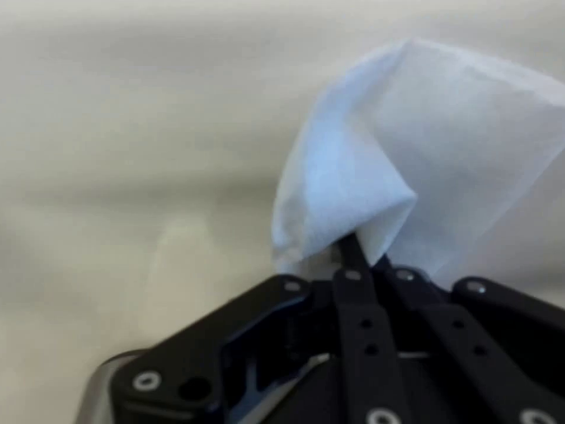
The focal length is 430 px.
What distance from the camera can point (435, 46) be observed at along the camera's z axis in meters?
0.144

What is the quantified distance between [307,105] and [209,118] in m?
0.034

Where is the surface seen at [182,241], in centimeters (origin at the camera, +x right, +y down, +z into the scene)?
(-4.2, 1.2, 18.0)

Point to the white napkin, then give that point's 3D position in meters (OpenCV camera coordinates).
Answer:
[464, 129], at (0.067, -0.031, 0.162)

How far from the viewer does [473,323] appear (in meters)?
0.100

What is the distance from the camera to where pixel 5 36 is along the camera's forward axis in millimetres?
130

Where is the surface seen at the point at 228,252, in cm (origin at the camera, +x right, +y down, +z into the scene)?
(-2.4, 1.7, 18.5)

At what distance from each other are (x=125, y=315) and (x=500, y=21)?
19.2cm

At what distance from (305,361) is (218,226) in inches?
2.82

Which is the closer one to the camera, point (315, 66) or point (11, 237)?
point (315, 66)

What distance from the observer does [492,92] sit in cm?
15.6

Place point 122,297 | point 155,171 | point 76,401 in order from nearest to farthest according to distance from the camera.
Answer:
point 155,171
point 122,297
point 76,401

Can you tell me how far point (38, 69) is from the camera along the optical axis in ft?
0.445

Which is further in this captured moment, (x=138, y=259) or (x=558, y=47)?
(x=138, y=259)

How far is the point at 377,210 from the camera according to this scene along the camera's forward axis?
166 millimetres

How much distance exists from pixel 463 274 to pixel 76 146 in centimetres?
17.0

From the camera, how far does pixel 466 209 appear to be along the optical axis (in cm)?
17.8

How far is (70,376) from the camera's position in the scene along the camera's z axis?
22.8 centimetres
